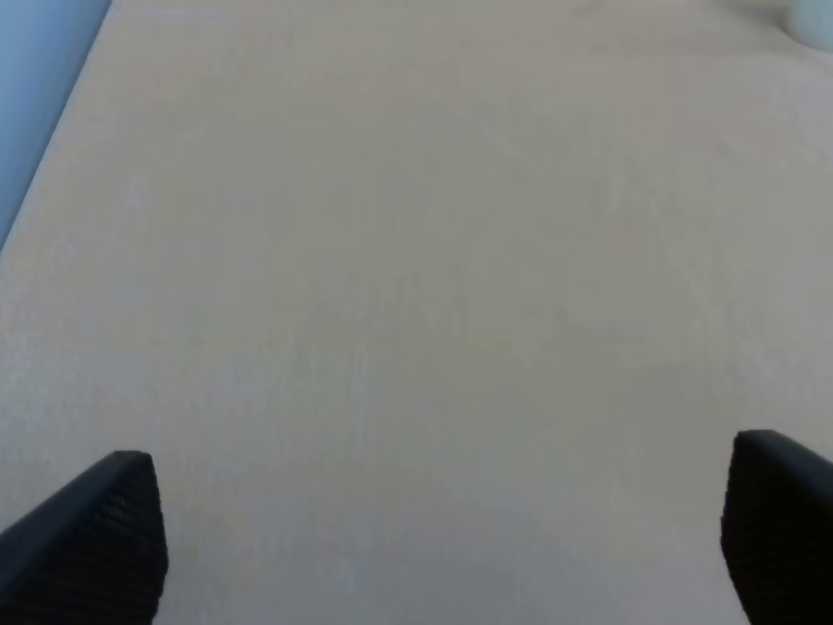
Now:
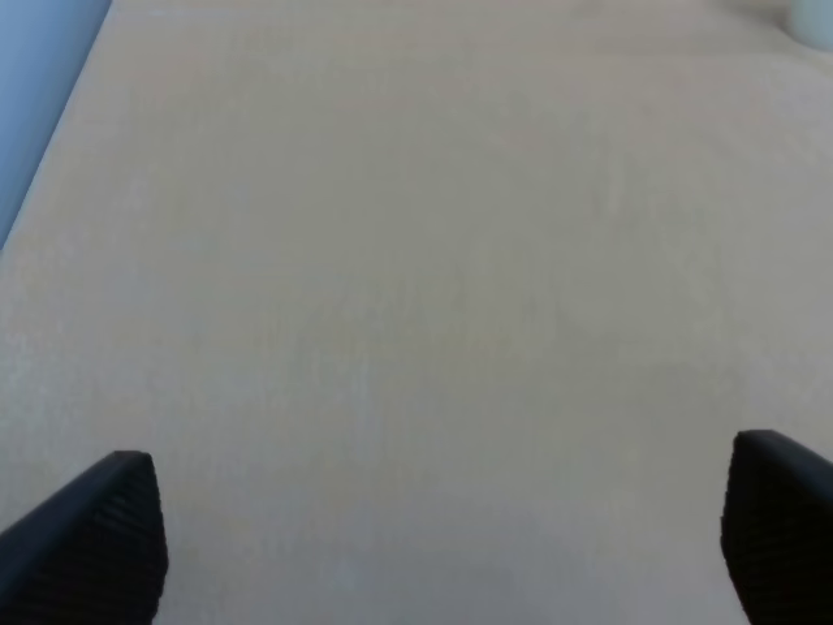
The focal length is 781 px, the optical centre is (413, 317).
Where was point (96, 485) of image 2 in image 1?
on the gripper
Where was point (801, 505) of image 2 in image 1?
on the gripper
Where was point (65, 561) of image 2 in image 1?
on the gripper
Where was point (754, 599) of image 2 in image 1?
on the gripper
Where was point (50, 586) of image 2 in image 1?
on the gripper
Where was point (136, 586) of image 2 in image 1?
on the gripper
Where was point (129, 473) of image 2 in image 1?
on the gripper
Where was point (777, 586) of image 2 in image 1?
on the gripper
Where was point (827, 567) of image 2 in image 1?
on the gripper
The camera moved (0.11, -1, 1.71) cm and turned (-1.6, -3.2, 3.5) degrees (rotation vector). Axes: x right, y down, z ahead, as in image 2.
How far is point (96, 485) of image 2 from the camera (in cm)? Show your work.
Match in image 1: it moves with the camera, so can't triangulate
Depth by eye ≈ 10.6 cm
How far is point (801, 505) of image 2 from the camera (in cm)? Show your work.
Match in image 1: it moves with the camera, so can't triangulate
Depth by eye ≈ 10.1 cm
